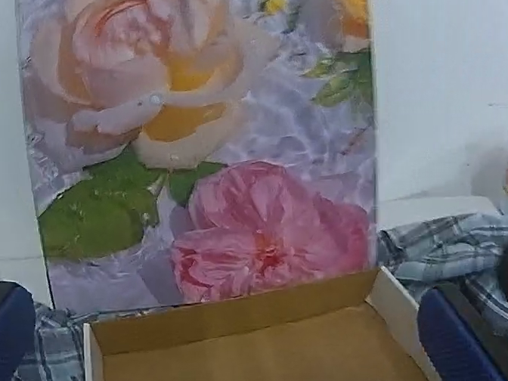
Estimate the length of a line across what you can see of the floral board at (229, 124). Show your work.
Real size: about 29.2 cm
Edge pixels: (27, 139), (374, 115)
Apparent size = sqrt((374 - 27)^2 + (139 - 115)^2) = 348 px
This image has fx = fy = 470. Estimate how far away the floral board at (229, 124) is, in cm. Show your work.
Distance = focal length * real size / apparent size = 470 * 29.2 / 348 = 39.4 cm
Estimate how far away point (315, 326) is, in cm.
35.1
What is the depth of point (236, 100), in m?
0.37
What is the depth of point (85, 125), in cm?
35.5
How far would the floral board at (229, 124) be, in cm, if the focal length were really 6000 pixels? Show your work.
Distance = focal length * real size / apparent size = 6000 * 29.2 / 348 = 503.4 cm
